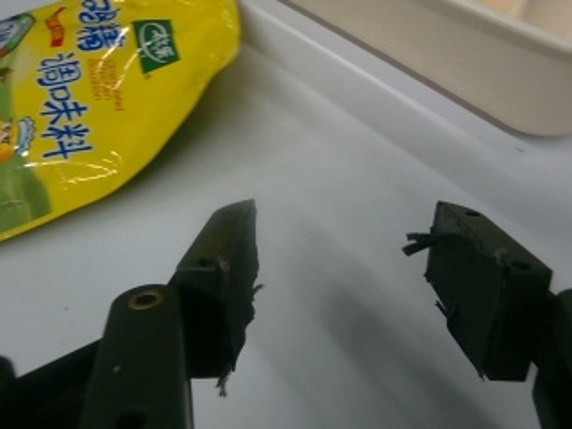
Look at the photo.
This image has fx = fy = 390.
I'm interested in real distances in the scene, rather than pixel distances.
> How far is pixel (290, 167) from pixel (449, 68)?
about 7.4 cm
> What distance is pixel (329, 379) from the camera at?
about 12.8 cm
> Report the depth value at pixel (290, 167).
about 16.5 cm
